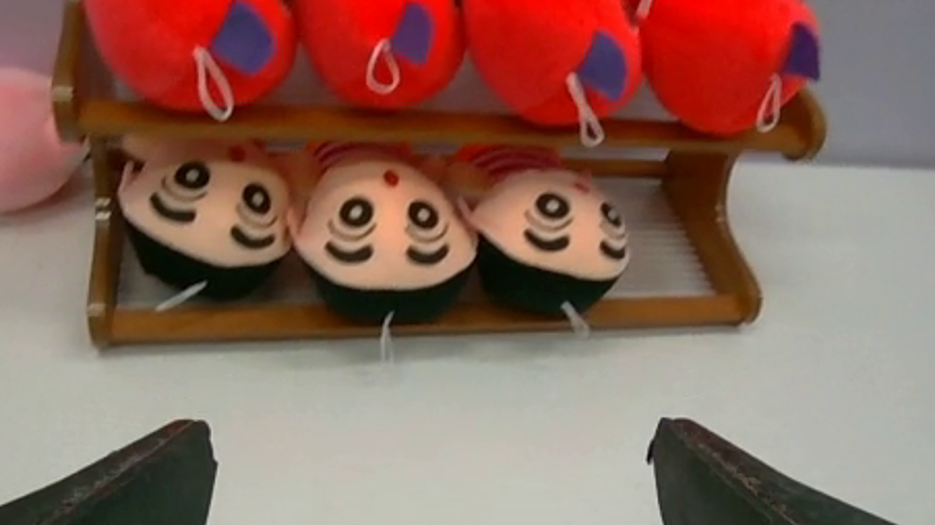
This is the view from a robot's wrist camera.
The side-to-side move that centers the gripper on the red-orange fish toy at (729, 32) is 15.6 cm to the right.
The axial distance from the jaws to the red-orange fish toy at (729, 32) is 34.0 cm.
